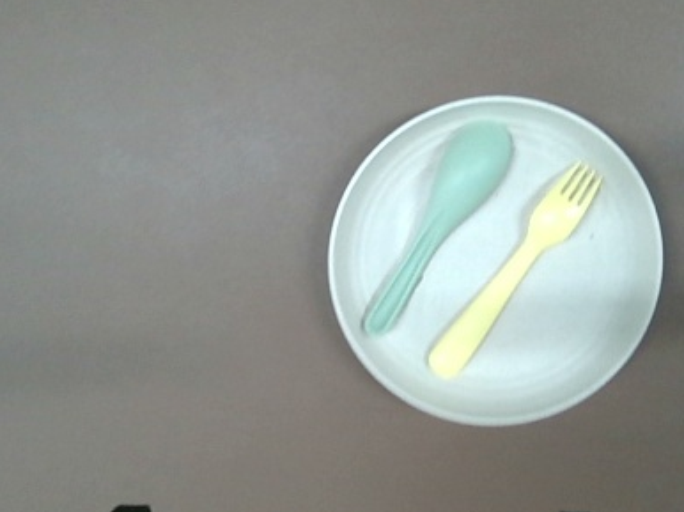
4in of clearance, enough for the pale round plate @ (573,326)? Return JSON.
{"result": false}
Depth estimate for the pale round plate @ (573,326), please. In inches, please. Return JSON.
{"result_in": 17.2}
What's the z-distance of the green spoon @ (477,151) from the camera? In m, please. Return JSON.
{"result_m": 0.408}
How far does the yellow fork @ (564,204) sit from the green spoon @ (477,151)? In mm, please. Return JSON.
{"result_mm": 61}
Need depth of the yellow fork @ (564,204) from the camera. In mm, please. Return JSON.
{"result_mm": 413}
